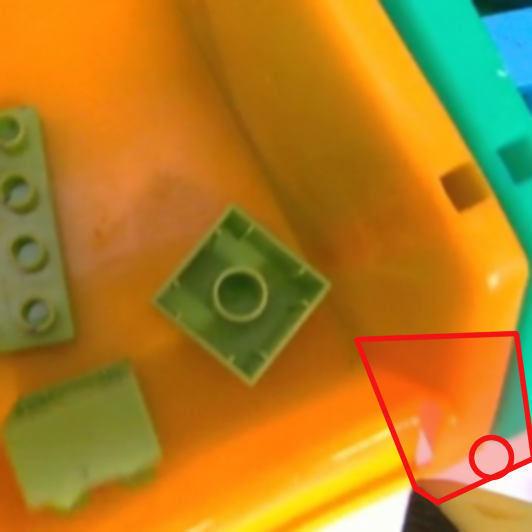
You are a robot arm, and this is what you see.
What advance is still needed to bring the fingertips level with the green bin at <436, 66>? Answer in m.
0.039 m
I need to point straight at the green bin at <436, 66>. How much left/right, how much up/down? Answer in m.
right 0.040 m and up 0.058 m
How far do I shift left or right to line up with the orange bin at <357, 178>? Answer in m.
right 0.032 m
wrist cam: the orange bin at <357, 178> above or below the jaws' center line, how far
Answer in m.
up 0.036 m
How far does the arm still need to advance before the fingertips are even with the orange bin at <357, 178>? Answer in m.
0.049 m
